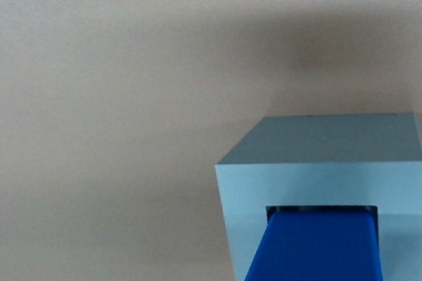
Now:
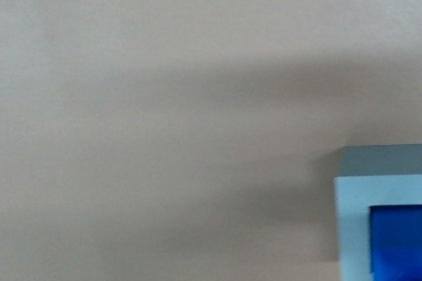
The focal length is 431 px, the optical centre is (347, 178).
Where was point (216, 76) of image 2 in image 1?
[86, 17]
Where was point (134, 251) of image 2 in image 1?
[19, 243]
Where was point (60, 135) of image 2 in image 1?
out of view
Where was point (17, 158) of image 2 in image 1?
out of view
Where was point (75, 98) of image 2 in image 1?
out of view
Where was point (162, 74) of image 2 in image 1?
[14, 14]
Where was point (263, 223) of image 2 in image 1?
[170, 213]
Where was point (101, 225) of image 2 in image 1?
out of view
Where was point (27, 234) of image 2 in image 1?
out of view
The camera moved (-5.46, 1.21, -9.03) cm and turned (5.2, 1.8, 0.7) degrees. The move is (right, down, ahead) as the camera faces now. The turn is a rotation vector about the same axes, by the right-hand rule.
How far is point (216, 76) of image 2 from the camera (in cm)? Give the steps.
In image 1: (86, 17)
Lens distortion: small
Without the rotation = (86, 17) rotated by (-5.2, -1.8, -0.7) degrees = (73, 61)
Disparity in x = 73 - 216 = -143 px
Pixels from centre = 73 - 347 = -274 px
Depth = (focal length * move right - pixels from centre * move ahead) / disparity = (431 * (-5.46) - (-274) * (-9.03)) / (-143) = (-2353.26 - 2474.22) / (-143) = -4827.48 / (-143) = 33.8 cm
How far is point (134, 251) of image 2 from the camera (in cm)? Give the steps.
In image 1: (19, 243)
Lens distortion: too large to triangulate
Depth: about 38.9 cm
